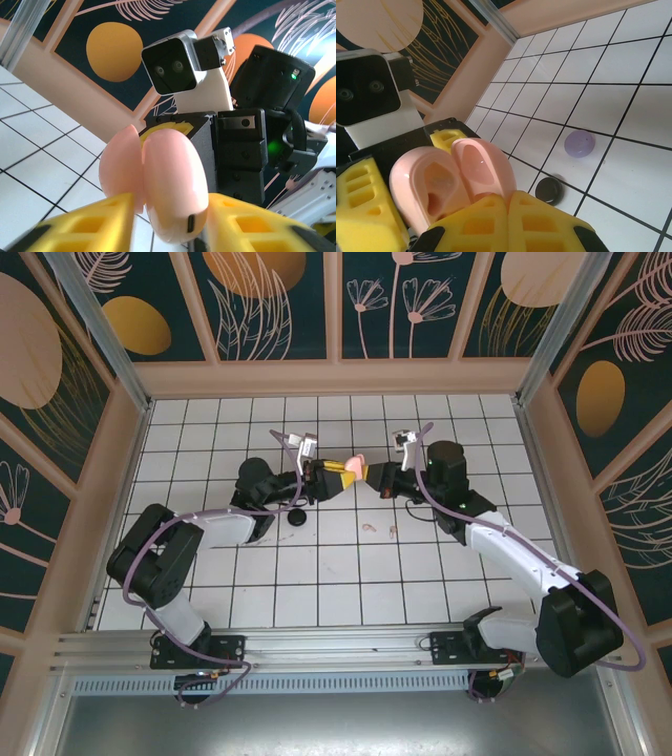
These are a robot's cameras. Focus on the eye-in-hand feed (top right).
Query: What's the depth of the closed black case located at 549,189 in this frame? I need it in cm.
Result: 33.8 centimetres
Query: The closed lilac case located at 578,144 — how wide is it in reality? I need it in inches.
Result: 1.9 inches
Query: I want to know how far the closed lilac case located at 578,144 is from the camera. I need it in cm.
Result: 34.0 centimetres
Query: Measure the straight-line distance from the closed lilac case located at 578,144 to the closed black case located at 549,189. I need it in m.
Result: 0.089 metres
